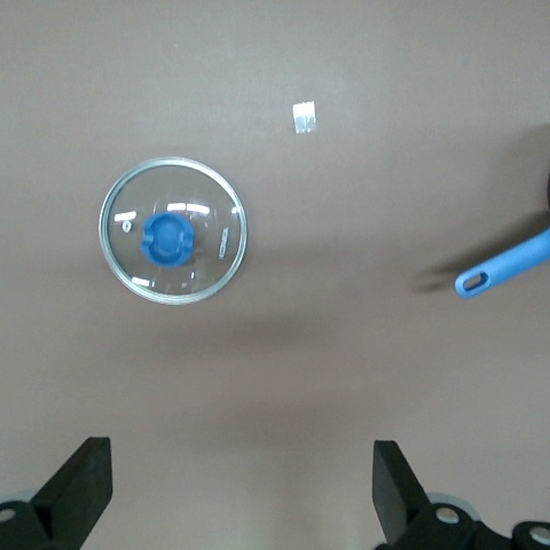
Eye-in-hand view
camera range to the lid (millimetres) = 485
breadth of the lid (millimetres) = 170
